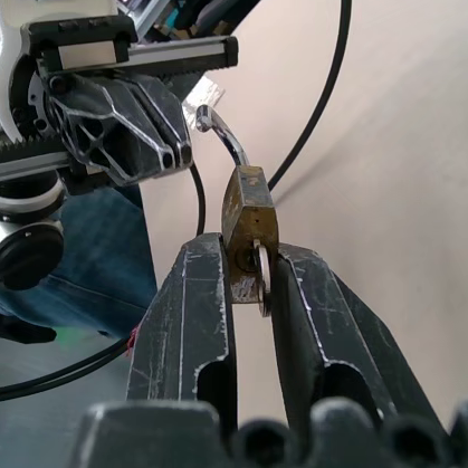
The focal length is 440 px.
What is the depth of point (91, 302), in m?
0.657
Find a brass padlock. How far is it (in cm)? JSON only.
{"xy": [248, 210], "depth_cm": 9.1}
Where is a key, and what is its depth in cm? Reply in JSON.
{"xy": [259, 280], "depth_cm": 9.3}
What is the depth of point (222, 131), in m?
0.131
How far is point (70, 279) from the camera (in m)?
0.623
